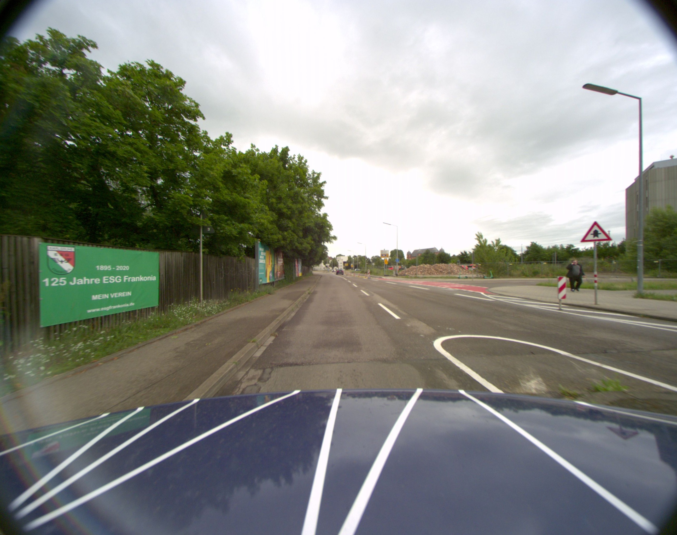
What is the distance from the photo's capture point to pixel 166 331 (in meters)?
5.55

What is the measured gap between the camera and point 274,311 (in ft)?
28.3

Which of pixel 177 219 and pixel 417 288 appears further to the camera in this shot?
pixel 417 288

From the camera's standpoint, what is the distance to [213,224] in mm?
7811

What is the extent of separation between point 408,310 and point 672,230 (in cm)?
4088

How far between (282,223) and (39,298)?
12.2 meters

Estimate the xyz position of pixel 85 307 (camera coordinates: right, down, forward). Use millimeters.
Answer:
(-5214, 771, 4874)

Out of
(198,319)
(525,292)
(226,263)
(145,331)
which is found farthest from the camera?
(525,292)

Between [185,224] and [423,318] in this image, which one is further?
[423,318]

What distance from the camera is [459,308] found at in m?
10.6

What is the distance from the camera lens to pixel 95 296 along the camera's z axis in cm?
507

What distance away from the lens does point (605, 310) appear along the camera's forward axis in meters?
9.08

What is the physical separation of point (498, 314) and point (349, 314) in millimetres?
5658

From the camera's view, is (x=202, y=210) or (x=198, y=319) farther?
(x=202, y=210)

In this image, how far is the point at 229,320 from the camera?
731cm

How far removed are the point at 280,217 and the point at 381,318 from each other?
10.4m

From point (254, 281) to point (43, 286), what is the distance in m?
9.05

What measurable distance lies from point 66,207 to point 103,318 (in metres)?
5.37

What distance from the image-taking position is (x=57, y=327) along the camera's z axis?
174 inches

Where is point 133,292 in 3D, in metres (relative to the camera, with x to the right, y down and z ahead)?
(-5.15, 0.56, 5.94)

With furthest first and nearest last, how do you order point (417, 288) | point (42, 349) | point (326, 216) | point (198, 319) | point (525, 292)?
1. point (326, 216)
2. point (417, 288)
3. point (525, 292)
4. point (198, 319)
5. point (42, 349)

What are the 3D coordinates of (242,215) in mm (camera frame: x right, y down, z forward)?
(-3549, -1977, 8675)

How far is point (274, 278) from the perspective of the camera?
55.9 ft
